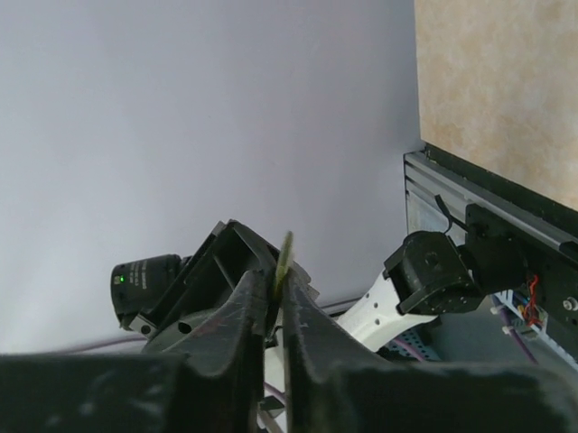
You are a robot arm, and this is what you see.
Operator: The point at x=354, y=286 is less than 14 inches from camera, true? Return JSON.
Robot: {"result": false}
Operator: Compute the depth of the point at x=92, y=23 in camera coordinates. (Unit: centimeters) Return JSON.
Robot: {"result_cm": 54.9}
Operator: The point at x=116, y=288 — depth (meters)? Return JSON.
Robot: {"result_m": 0.305}
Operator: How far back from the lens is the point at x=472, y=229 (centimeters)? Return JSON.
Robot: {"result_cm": 51.2}
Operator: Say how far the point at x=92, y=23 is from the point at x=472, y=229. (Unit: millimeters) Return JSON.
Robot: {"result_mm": 599}
